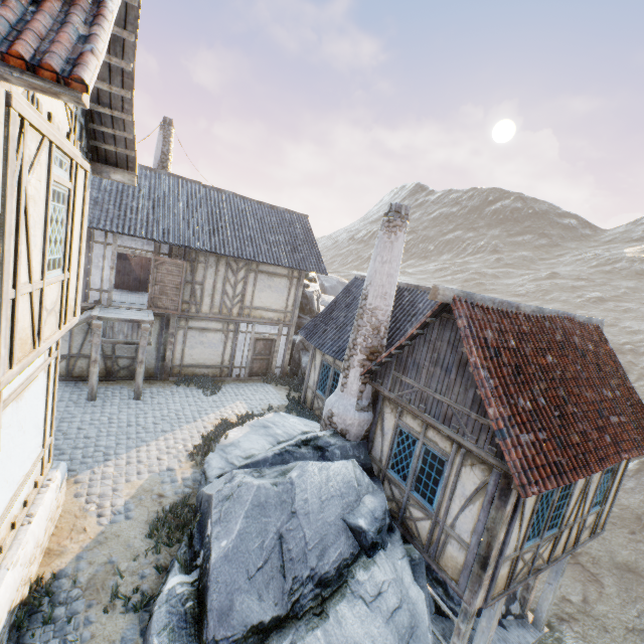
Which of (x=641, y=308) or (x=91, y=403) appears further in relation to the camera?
(x=641, y=308)

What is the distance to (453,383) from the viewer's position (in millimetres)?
6973

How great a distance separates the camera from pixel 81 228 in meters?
6.01

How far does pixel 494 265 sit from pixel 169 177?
79.9m

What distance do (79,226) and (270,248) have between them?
966cm

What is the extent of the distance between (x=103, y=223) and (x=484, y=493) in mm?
13899

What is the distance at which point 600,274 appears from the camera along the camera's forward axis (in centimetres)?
6209

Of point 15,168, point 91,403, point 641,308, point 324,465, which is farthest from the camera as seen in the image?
point 641,308

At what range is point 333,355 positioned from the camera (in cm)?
1162

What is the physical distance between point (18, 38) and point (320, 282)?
4004cm

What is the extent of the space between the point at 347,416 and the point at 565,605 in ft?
61.9

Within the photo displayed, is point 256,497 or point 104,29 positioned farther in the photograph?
point 256,497

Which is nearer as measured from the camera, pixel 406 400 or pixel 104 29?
pixel 104 29

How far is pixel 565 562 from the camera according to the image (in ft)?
29.5

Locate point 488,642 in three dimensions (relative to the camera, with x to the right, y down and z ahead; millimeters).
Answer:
(3887, 7480, 7516)

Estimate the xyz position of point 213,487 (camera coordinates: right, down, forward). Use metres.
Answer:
(-2.35, 3.60, 7.01)

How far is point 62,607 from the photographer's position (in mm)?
5094

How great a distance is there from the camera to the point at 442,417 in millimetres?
7137

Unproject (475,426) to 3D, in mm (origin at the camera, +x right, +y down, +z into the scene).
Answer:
(3079, 2090, 6461)

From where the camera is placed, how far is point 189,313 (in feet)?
45.6

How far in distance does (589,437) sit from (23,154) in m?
10.7

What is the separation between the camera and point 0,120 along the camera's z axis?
2967mm

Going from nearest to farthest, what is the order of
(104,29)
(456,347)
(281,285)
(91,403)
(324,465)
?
(104,29)
(456,347)
(324,465)
(91,403)
(281,285)
